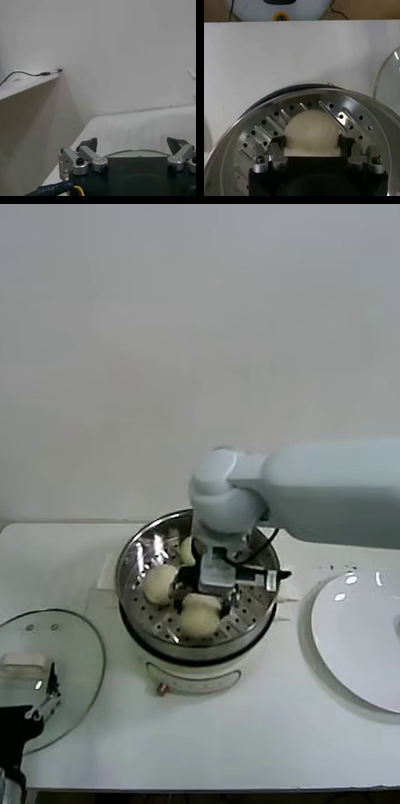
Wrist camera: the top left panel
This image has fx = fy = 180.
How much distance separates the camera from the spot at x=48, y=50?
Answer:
753 mm
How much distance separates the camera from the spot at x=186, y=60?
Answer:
591 mm
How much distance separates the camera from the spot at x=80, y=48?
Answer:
705 mm
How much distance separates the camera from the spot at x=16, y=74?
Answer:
792 mm
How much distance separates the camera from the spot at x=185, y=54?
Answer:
586 mm
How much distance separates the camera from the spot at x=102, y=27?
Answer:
655 mm
